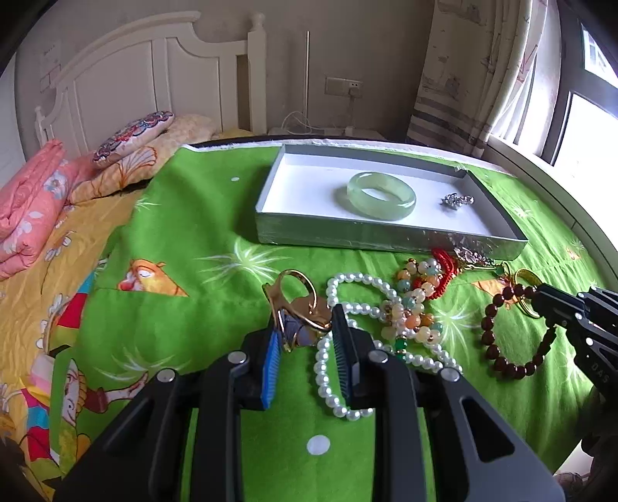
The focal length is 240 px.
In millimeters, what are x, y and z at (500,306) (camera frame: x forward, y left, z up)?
(147, -160, -44)

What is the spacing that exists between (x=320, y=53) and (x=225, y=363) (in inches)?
44.40

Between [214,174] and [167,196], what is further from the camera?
[214,174]

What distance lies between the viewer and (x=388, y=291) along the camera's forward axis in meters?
0.164

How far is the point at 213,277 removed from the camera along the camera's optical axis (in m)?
0.173

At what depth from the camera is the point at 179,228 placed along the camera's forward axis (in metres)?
0.212

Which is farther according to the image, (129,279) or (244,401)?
(129,279)

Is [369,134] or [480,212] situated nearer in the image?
[480,212]

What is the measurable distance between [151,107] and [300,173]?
104.9cm

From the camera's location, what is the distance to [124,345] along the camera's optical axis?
0.123m

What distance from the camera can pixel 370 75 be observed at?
0.830 m

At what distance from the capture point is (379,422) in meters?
0.054

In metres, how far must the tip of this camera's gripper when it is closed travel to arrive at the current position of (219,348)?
0.061

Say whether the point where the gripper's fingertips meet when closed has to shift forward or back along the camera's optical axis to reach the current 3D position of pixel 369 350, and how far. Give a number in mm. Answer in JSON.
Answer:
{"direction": "back", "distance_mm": 46}

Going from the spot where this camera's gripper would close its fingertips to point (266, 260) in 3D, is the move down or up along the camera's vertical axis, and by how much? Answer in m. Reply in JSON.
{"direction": "up", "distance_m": 0.029}

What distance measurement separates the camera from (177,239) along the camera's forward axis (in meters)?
0.201

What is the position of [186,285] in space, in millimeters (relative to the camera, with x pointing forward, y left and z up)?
(166, 93, -24)

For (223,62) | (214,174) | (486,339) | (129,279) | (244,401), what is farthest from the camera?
(223,62)

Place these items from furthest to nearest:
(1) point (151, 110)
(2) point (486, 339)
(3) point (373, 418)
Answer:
(1) point (151, 110) → (2) point (486, 339) → (3) point (373, 418)

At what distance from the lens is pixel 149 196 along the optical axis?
25.9 cm

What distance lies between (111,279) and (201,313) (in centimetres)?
10.7

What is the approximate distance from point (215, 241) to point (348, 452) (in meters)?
0.188

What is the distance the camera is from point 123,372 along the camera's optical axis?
10.9cm

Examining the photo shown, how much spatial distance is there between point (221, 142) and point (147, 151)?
42.6 cm

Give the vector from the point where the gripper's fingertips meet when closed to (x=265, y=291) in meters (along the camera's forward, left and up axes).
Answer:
(0.001, 0.024, 0.014)

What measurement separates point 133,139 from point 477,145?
1.113m

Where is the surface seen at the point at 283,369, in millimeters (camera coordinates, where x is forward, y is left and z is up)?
(128, 15, -68)
